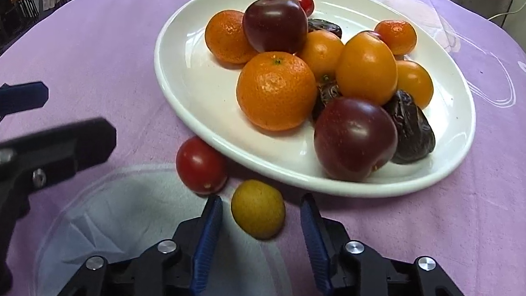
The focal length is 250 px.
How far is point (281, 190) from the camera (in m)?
0.129
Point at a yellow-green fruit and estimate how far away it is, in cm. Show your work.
Pixel: (256, 204)
Endpoints: (232, 196), (284, 222)
Size in the image = sqrt((284 - 232)**2 + (222 - 196)**2) = 58 px
Real size ~ 2.6 cm
Depth = focal length * real size / size in the image = 250 * 2.6 / 58 = 11.2 cm
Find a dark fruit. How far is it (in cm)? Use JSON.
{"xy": [355, 134], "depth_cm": 9.5}
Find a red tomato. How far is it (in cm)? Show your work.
Pixel: (200, 167)
Endpoints: (178, 151), (223, 185)
Size in the image = sqrt((223 - 178)**2 + (185 - 151)**2) = 56 px
Real size ~ 2.8 cm
Depth = focal length * real size / size in the image = 250 * 2.8 / 56 = 12.5 cm
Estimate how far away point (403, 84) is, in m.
0.143
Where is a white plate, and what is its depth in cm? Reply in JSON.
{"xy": [198, 87], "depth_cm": 16.3}
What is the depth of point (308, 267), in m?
0.106
